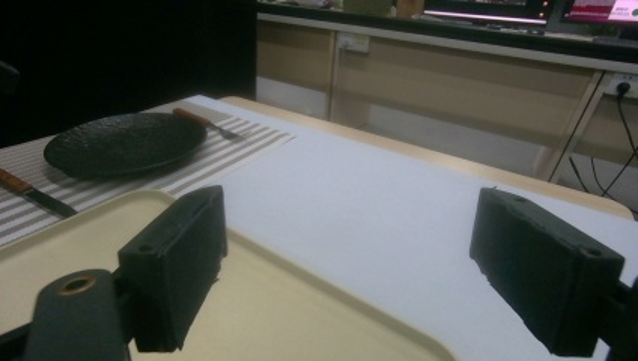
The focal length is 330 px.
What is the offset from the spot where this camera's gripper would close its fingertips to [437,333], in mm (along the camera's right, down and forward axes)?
(86, 116, 148)

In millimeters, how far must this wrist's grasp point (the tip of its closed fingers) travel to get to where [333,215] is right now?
278

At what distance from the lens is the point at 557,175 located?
5.146 feet

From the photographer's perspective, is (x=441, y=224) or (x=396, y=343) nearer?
(x=396, y=343)

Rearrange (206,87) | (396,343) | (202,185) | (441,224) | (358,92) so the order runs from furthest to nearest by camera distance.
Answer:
(358,92) > (206,87) > (202,185) > (441,224) > (396,343)

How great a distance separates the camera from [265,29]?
187.5cm

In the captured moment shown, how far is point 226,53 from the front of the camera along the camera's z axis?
3.692ft

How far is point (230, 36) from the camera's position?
112.5 cm

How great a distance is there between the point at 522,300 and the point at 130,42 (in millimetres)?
988

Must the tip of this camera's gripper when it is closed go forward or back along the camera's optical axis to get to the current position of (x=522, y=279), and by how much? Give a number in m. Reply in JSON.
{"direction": "back", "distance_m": 0.032}

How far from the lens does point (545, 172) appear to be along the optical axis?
1.587m

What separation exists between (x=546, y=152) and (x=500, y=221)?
1815mm

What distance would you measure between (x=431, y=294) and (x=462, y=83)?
4.896ft

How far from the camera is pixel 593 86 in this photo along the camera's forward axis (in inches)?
52.85

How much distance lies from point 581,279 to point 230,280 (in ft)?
0.879

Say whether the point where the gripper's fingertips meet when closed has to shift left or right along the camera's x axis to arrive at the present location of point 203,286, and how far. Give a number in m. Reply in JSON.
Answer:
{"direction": "left", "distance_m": 0.036}

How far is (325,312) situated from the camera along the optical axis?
10.50 inches

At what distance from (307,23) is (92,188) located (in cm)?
158.8

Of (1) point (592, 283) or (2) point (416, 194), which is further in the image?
(2) point (416, 194)

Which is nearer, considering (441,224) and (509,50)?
(441,224)

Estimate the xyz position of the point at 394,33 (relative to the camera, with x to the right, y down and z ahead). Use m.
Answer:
(0.362, -0.693, 1.543)

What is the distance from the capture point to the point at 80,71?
29.27 inches

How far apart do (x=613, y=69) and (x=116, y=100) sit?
175.2 cm

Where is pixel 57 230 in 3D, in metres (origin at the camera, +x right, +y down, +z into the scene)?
(-0.257, 0.050, 0.321)

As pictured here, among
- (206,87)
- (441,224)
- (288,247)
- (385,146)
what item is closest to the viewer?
(288,247)

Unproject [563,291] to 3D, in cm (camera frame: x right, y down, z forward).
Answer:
(5.2, 2.4, 6.9)

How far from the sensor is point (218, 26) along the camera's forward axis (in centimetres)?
106.2
